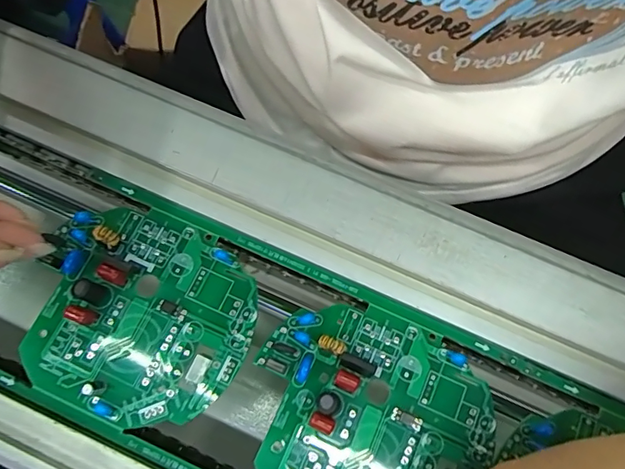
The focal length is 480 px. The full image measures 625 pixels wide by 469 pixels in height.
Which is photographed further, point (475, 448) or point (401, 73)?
point (401, 73)

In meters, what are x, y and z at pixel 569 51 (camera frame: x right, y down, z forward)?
(0.121, -0.086, 0.222)

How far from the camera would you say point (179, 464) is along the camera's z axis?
185 millimetres

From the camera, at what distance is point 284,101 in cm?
34.6

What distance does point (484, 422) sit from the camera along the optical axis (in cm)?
19.0

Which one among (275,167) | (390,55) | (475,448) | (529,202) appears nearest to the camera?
(475,448)

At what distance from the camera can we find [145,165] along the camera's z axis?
0.219m

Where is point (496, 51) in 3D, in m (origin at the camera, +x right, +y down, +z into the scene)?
(0.084, -0.083, 0.216)

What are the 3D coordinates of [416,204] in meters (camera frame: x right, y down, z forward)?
(0.045, -0.013, 0.206)

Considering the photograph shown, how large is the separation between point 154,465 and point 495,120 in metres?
0.227

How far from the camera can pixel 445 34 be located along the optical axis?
0.694 ft

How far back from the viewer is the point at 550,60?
227 millimetres

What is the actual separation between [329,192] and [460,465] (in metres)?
0.121

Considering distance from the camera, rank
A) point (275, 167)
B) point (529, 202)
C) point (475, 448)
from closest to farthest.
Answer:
1. point (475, 448)
2. point (275, 167)
3. point (529, 202)

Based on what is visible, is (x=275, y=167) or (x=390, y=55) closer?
(x=275, y=167)

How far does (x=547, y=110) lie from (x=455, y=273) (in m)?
0.108

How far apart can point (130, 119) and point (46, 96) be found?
41mm

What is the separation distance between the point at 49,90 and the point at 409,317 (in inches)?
7.56

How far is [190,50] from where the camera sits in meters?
0.427

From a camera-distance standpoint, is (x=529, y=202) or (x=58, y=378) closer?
(x=58, y=378)

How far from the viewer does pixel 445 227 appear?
0.203 metres

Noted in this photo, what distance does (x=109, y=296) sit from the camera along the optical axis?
0.668ft

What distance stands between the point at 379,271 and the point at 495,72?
0.113 meters
